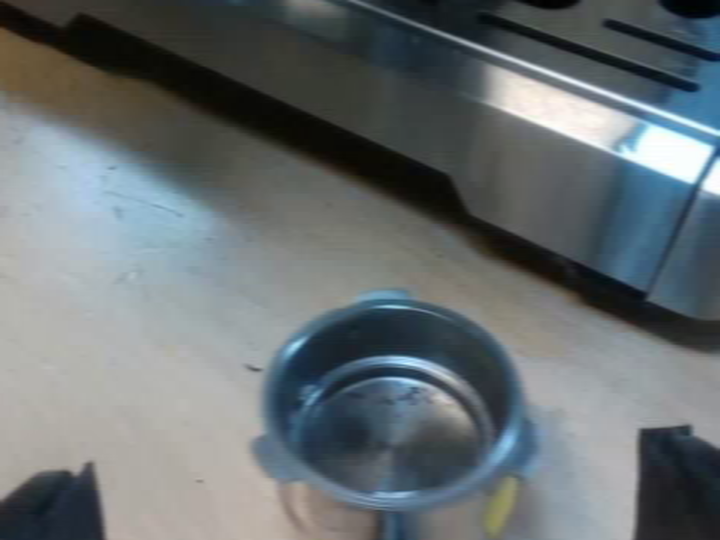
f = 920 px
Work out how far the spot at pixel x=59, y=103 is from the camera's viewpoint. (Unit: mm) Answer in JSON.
{"estimate_mm": 336}
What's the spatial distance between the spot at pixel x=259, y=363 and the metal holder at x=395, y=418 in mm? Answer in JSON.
{"estimate_mm": 49}
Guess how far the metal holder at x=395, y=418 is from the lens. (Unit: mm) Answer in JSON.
{"estimate_mm": 227}
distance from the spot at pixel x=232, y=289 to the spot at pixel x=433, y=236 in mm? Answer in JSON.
{"estimate_mm": 65}
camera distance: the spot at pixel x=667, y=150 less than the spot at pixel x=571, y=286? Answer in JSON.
{"estimate": true}
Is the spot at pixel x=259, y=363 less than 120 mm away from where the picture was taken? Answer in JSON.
{"estimate": false}
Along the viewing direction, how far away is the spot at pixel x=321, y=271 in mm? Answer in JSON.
{"estimate_mm": 280}
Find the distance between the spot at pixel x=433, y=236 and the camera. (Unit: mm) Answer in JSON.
{"estimate_mm": 290}
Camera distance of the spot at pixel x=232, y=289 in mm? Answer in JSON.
{"estimate_mm": 276}
